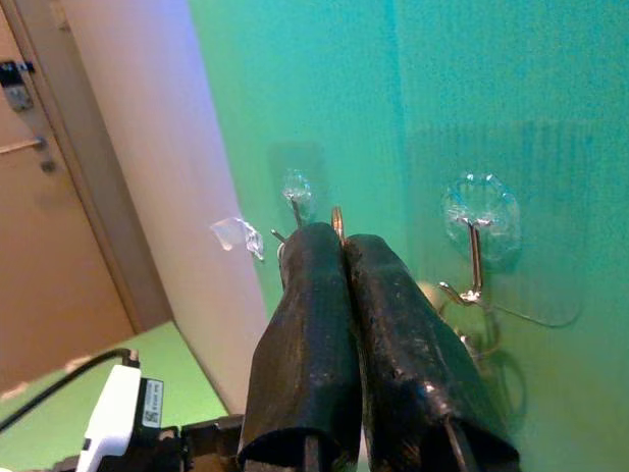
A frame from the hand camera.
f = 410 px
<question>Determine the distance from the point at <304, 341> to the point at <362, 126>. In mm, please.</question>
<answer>113 mm</answer>
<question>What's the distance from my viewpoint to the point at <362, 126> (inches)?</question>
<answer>6.1 in</answer>
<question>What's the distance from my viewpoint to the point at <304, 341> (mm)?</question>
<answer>60 mm</answer>
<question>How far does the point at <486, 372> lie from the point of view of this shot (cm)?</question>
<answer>13.9 cm</answer>
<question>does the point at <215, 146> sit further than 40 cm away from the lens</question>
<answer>no</answer>
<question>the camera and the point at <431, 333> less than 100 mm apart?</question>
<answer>yes</answer>
